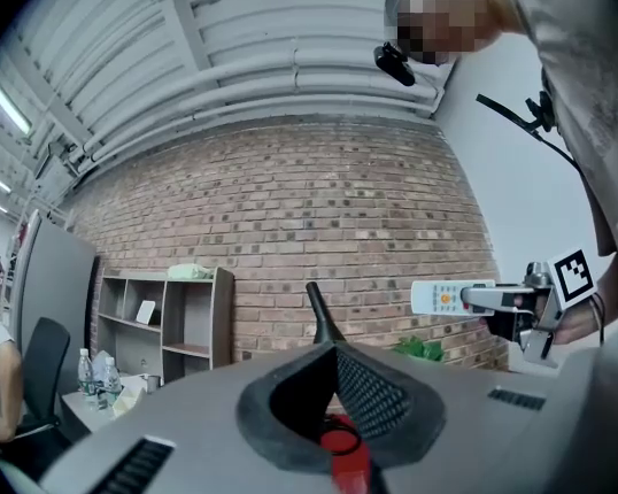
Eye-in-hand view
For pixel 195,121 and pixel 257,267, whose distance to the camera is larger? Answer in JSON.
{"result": "pixel 195,121"}

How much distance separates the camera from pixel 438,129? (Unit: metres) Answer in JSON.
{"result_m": 1.08}

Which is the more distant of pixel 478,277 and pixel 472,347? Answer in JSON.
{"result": "pixel 478,277"}

